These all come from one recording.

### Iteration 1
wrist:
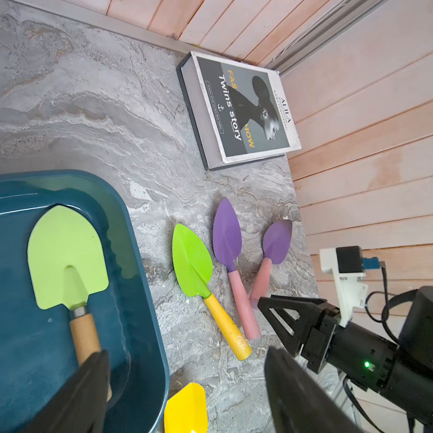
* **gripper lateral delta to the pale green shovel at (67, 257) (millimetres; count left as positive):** 128

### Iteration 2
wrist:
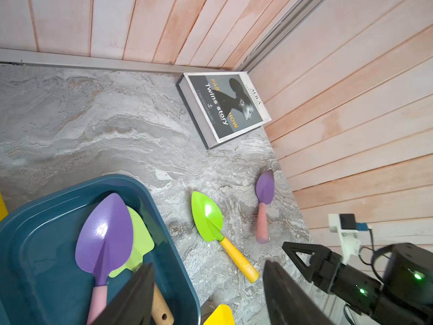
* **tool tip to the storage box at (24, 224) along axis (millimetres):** 93
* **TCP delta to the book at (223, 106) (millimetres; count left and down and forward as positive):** -37, -6, 411

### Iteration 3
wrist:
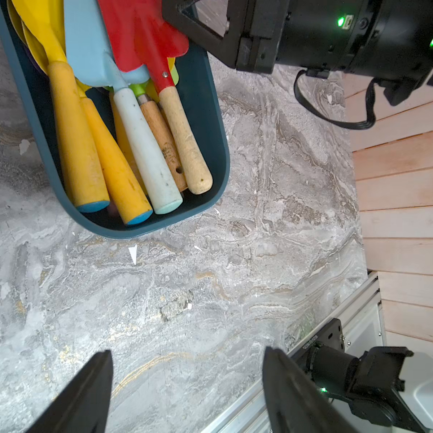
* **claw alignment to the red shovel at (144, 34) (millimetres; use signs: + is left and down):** 35, -126
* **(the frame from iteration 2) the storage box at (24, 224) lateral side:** left
